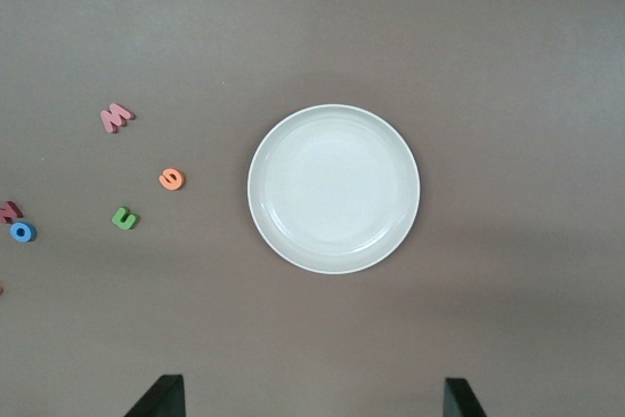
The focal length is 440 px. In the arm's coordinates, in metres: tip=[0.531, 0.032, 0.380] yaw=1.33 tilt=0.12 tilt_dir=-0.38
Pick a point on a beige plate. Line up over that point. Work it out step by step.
Beige plate: at (334, 190)
Spot straight below the gripper: (340, 203)
Gap right in the image ≈ -0.006 m
Gap up in the image ≈ 0.016 m
Image right, in the arm's axes = (cos(yaw), sin(yaw)) = (cos(1.33), sin(1.33)) = (0.238, 0.971)
Image up, in the arm's axes = (-sin(yaw), cos(yaw)) = (-0.971, 0.238)
Move = gap right × image right + gap up × image up = -0.006 × (0.238, 0.971) + 0.016 × (-0.971, 0.238) = (-0.017, -0.002) m
Target = tip + move = (0.531, 0.032) + (-0.017, -0.002) = (0.514, 0.030) m
Length of the move = √((-0.017)² + (-0.002)²) = 0.017 m
Lined up before the move (within 0.02 m)? 0.017 < 0.02, so yes
